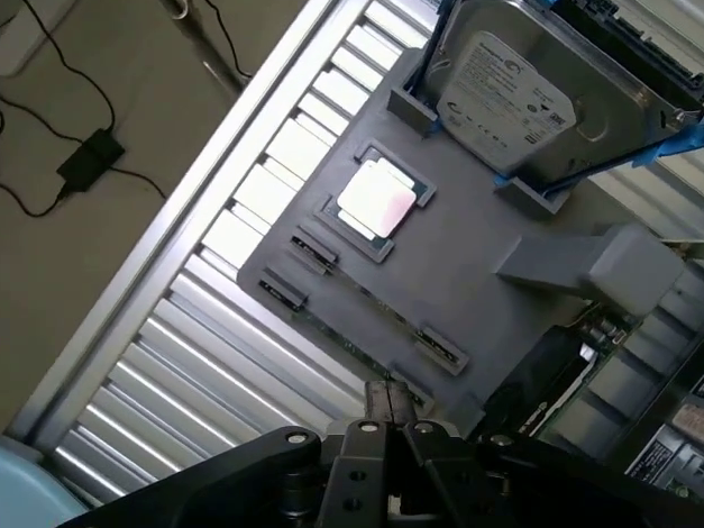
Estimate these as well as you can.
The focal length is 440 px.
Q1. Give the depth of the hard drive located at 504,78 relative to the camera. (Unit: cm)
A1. 20.1 cm.

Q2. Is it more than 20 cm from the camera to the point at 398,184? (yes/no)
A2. yes

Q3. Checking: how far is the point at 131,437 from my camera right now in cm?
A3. That's 32.5 cm.

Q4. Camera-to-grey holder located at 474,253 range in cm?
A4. Roughly 30.7 cm.

